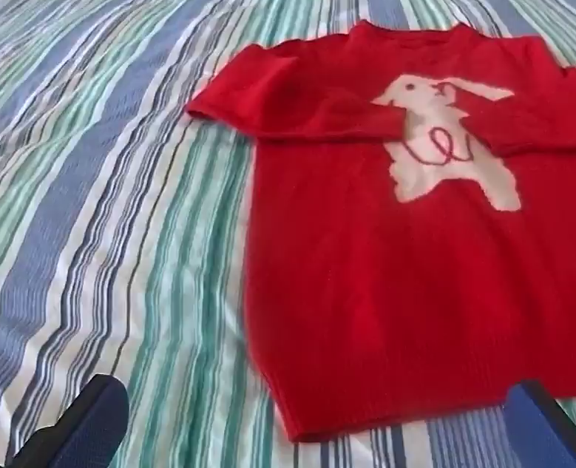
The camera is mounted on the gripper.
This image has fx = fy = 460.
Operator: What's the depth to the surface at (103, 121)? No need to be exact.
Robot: Approx. 46 cm.
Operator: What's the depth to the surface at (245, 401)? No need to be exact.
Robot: Approx. 26 cm.
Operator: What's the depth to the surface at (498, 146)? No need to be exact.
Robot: Approx. 38 cm.
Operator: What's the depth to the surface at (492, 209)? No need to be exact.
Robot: Approx. 34 cm.
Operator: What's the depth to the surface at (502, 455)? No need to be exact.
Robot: Approx. 22 cm.
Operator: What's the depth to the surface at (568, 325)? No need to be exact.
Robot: Approx. 27 cm.
